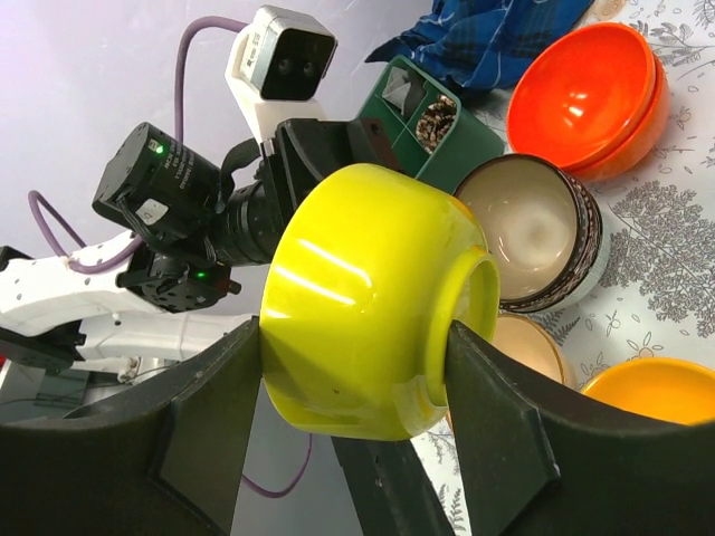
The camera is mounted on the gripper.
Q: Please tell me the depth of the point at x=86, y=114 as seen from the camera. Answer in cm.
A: 62.0
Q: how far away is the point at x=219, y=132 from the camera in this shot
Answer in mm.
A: 694
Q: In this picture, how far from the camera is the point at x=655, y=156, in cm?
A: 34.5
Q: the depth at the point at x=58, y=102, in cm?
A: 60.4
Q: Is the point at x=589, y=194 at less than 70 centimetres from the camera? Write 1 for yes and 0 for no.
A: 1
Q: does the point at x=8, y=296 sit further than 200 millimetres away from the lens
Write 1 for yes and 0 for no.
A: 1
